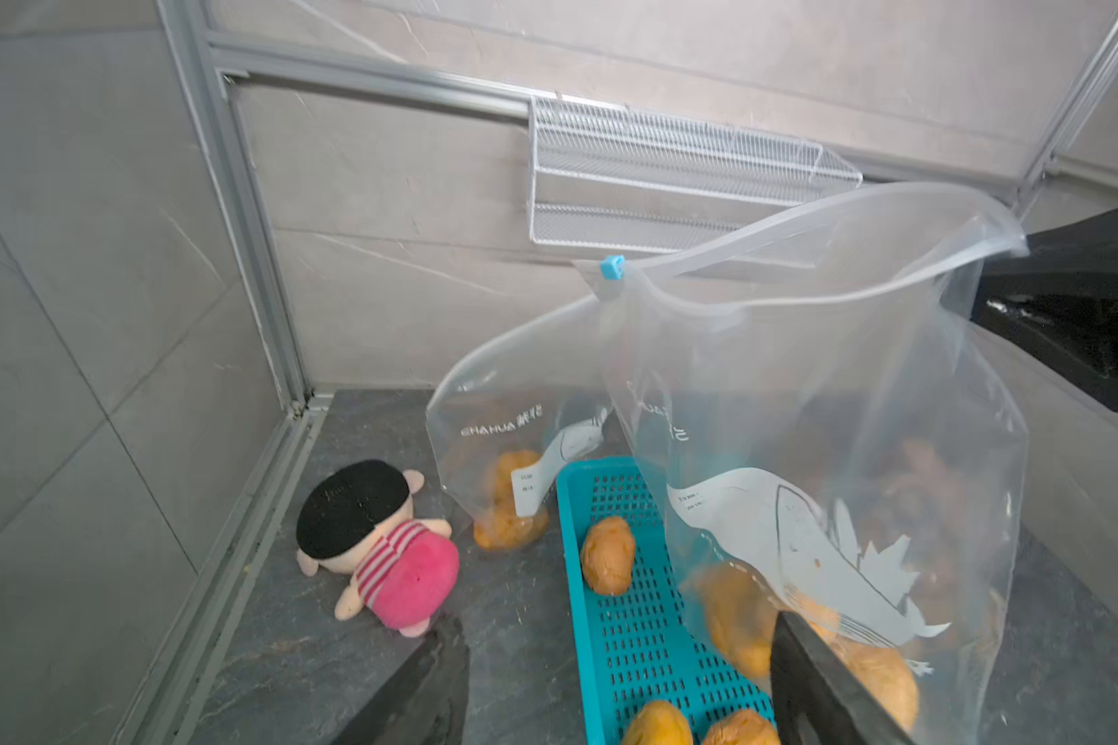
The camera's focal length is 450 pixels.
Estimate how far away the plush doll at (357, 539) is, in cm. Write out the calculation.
Physical span ~ 16.7 cm
Edge pixels: (297, 524), (458, 564)
Span in pixels = sqrt((458 - 297)**2 + (564 - 524)**2) = 166 px
Distance from the camera = focal length * physical span / span in pixels = 450 * 16.7 / 166 = 45.3 cm
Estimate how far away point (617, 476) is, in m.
0.56
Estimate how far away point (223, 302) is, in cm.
55.6
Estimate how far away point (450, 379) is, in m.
0.33
